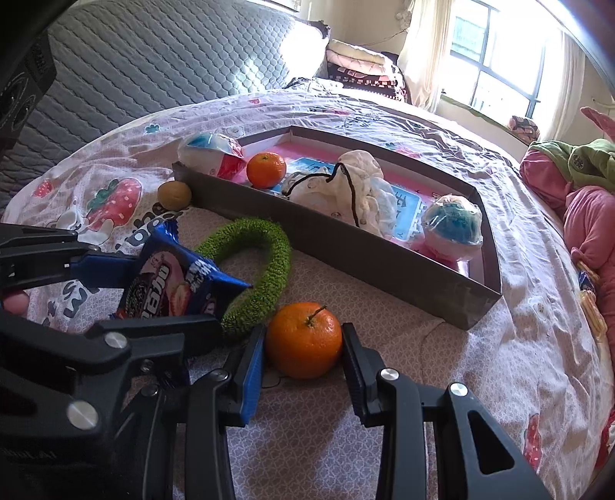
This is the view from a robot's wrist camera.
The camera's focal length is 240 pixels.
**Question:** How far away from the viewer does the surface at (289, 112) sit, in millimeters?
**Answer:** 471 mm

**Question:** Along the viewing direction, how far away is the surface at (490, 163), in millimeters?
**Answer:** 471 mm

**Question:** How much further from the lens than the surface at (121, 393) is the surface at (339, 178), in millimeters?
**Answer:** 111 mm

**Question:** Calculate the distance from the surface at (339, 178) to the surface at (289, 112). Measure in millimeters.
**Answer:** 449 mm

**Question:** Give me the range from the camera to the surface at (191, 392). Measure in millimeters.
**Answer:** 64 mm

